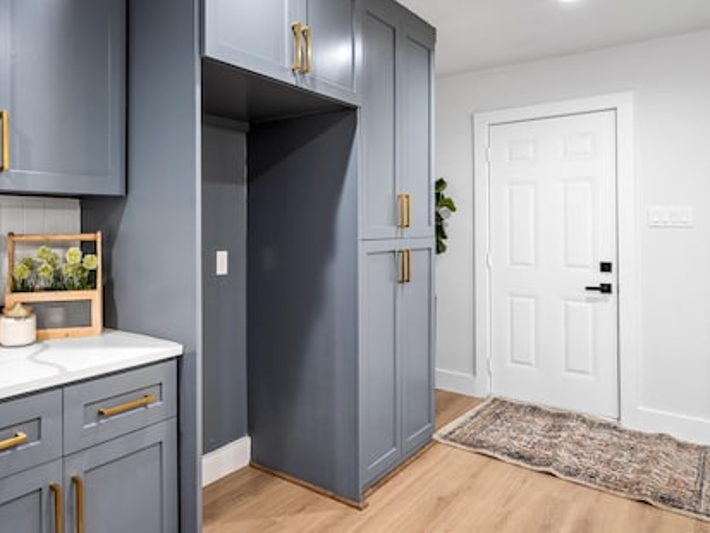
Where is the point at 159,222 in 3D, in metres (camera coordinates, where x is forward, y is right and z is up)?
(1.80, -0.68, 0.15)

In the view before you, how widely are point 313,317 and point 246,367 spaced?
1.76 ft

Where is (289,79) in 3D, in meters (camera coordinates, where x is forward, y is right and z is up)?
(2.01, -0.25, 0.70)

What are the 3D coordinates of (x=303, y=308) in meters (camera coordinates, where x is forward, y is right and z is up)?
(2.68, -0.26, -0.20)

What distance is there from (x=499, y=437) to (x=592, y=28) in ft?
8.15

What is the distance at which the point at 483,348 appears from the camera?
167 inches

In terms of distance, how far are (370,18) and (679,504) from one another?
2.69 meters

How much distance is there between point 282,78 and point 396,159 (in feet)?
3.17

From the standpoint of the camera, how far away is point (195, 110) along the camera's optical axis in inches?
66.0

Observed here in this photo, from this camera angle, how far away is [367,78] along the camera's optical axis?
2547 mm

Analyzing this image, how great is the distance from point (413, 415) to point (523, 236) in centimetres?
163

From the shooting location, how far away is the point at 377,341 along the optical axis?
2704 mm

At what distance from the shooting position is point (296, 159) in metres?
2.63

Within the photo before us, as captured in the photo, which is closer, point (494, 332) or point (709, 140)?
point (709, 140)

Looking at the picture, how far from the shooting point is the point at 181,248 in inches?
68.8

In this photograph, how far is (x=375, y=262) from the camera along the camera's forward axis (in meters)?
2.66

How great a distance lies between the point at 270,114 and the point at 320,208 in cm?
52

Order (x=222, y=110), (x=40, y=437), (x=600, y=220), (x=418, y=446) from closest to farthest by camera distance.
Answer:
(x=40, y=437), (x=222, y=110), (x=418, y=446), (x=600, y=220)

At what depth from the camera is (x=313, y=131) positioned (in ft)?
8.41

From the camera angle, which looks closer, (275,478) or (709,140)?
(275,478)

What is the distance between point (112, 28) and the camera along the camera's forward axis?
5.86 feet

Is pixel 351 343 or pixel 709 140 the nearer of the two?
pixel 351 343

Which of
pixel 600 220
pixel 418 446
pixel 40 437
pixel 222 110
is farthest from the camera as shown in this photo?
pixel 600 220
